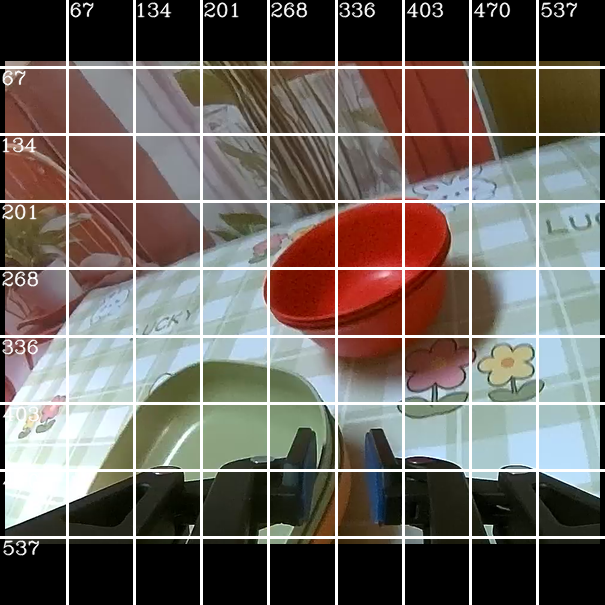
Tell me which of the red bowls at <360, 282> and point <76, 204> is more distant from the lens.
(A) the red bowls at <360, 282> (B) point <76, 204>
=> (B)
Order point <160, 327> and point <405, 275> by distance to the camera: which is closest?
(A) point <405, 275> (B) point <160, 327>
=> (A)
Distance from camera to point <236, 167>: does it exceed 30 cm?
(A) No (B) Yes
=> (B)
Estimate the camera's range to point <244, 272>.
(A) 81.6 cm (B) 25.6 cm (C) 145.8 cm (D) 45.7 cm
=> (D)
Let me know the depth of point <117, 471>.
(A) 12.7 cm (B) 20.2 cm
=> (B)
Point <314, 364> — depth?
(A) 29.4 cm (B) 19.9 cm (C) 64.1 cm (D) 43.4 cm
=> (A)
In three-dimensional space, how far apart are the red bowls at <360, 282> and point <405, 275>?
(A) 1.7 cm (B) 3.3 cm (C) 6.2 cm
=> (B)
